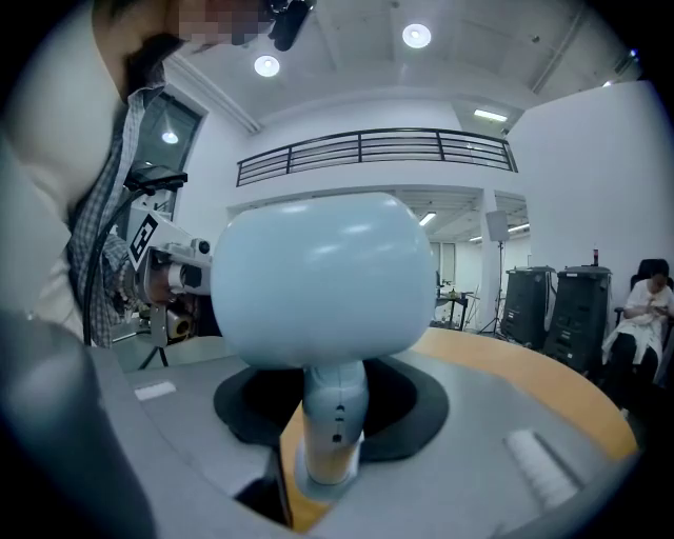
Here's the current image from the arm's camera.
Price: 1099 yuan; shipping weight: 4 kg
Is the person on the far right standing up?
No, they are sitting.
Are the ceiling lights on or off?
They are on.
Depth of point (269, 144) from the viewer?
2.7 metres
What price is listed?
The listed price is 1099 yuan.
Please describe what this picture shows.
A fisheye view of a large white room shows a pale blue rounded object on a short stand in the middle, with a person leaning in on the left, someone seated on the right, and a balcony with a black railing behind.
